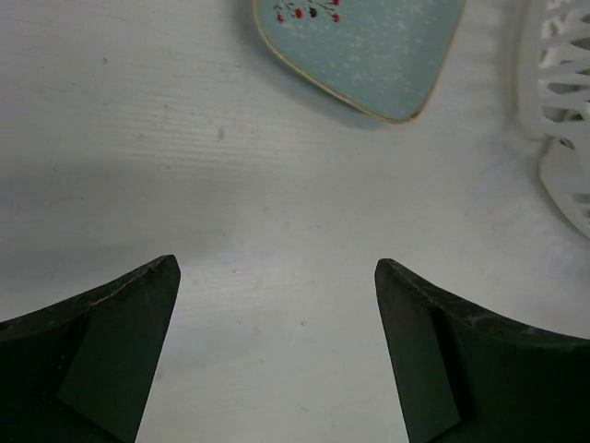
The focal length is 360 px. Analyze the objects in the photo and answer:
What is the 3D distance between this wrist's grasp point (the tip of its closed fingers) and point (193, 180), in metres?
0.09

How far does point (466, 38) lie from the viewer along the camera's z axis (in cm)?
28.0

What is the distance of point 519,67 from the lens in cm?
29.2

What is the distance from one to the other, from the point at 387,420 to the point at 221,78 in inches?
11.54

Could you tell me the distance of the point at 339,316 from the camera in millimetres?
267

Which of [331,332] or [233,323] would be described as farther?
[331,332]

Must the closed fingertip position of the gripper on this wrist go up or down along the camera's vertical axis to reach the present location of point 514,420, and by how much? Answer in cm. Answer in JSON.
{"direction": "down", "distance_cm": 1.7}

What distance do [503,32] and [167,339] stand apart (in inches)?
13.66

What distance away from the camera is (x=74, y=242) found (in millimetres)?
191

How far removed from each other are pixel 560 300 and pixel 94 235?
0.44 metres

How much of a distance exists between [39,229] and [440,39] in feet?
0.89

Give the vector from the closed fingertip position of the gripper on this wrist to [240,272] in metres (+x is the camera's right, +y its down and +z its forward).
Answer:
(-0.025, 0.014, 0.082)

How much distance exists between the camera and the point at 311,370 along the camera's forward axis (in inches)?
10.38

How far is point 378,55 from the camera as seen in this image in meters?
0.24

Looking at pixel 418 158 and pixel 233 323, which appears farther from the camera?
pixel 418 158

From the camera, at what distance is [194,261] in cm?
21.8

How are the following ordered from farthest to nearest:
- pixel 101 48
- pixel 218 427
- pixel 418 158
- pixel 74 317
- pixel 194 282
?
pixel 418 158
pixel 218 427
pixel 194 282
pixel 101 48
pixel 74 317

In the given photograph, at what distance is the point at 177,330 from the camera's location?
0.722ft

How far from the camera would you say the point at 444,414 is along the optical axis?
83mm

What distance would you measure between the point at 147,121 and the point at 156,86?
2.0 centimetres

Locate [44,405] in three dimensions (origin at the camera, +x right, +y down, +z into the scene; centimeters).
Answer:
(-4.9, 3.6, 7.2)

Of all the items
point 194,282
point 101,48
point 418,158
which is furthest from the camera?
point 418,158

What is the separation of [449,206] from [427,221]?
0.085 ft

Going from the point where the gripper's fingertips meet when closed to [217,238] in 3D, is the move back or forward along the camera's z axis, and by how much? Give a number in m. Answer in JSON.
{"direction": "forward", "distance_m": 0.072}

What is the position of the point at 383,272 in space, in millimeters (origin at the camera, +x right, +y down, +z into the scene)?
(36, 18, 135)

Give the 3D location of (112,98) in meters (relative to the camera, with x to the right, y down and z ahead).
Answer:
(-0.092, -0.066, 0.189)

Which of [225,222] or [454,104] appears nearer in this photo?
[225,222]
